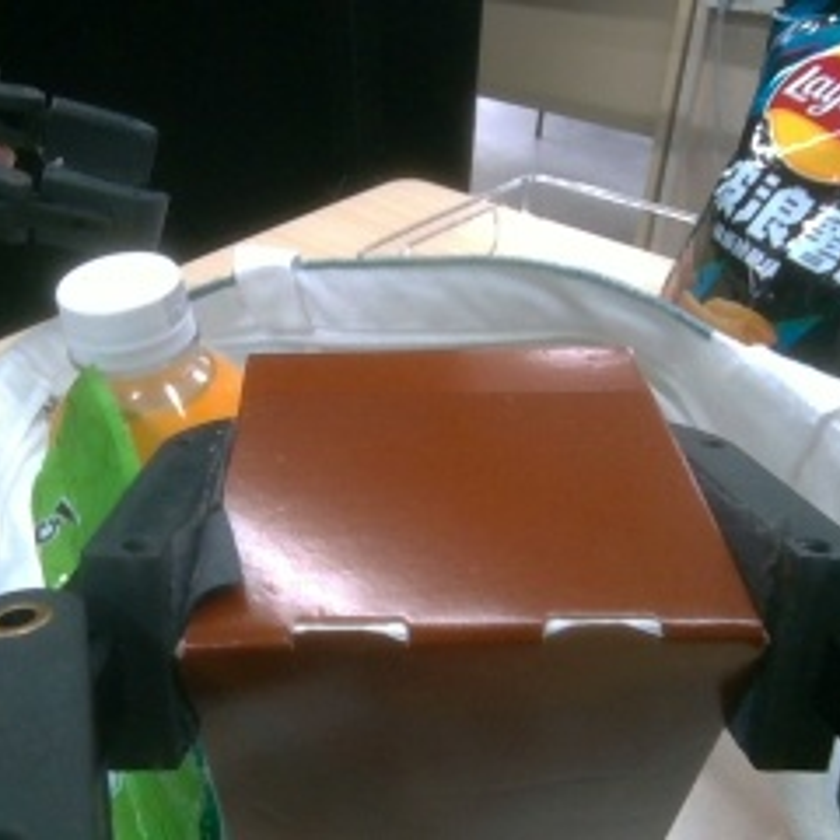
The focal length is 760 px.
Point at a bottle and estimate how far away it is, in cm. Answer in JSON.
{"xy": [127, 320], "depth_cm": 16.9}
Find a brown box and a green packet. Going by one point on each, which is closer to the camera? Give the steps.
Brown box: at (477, 649), depth ≈ 7.3 cm
Green packet: at (64, 495), depth ≈ 17.4 cm
Comparison: 7.3 < 17.4
Closer to the camera: brown box
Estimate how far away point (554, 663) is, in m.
0.075
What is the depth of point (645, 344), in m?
0.182
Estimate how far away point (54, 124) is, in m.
0.284
